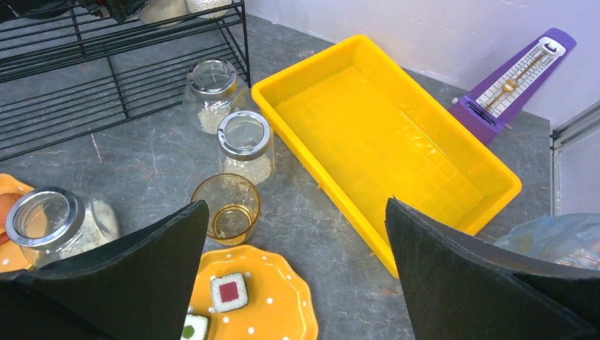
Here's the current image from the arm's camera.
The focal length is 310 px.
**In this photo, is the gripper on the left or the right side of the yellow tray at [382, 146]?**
left

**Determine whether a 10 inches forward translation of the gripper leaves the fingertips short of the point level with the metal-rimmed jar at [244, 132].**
no

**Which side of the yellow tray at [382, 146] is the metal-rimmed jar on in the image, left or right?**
left

